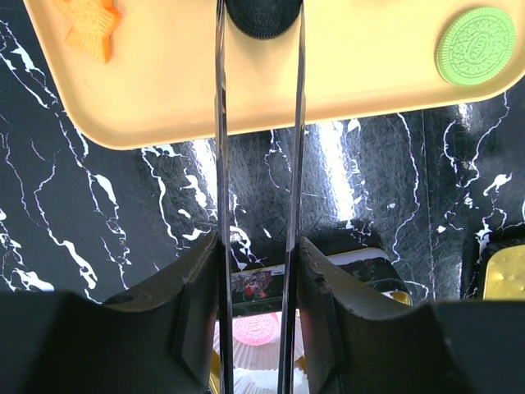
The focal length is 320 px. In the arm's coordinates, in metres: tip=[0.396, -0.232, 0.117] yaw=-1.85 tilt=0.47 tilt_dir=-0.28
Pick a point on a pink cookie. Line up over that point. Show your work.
Pink cookie: pixel (254, 330)
Where the gripper would land: (260, 172)
Error right in the image ≈ -0.004 m
Error up in the image ≈ -0.148 m
Image right, in the arm's axes = (cos(yaw), sin(yaw)) = (cos(-1.85), sin(-1.85)) = (-0.276, -0.961)
Image up, in the arm's axes = (-sin(yaw), cos(yaw)) = (0.961, -0.276)
Move = error right · image right + error up · image up = -0.004 · (-0.276, -0.961) + (-0.148) · (0.961, -0.276) = (-0.141, 0.045) m
Target = tip + move = (0.396, -0.232) + (-0.141, 0.045) = (0.255, -0.187) m
Distance to move = √((-0.141)² + 0.045²) = 0.148 m
Lined up to begin with (within 0.02 m)? 0.148 ≥ 0.02, so no
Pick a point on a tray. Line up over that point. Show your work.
Tray: pixel (371, 66)
Where the gripper would land: (260, 172)
Error right in the image ≈ 0.072 m
Error up in the image ≈ 0.077 m
Image right, in the arm's axes = (cos(yaw), sin(yaw)) = (cos(-1.85), sin(-1.85)) = (-0.276, -0.961)
Image up, in the arm's axes = (-sin(yaw), cos(yaw)) = (0.961, -0.276)
Move = error right · image right + error up · image up = 0.072 · (-0.276, -0.961) + 0.077 · (0.961, -0.276) = (0.054, -0.090) m
Target = tip + move = (0.396, -0.232) + (0.054, -0.090) = (0.450, -0.322) m
Distance to move = √(0.054² + (-0.090)²) = 0.105 m
Lined up to begin with (within 0.02 m)? 0.105 ≥ 0.02, so no
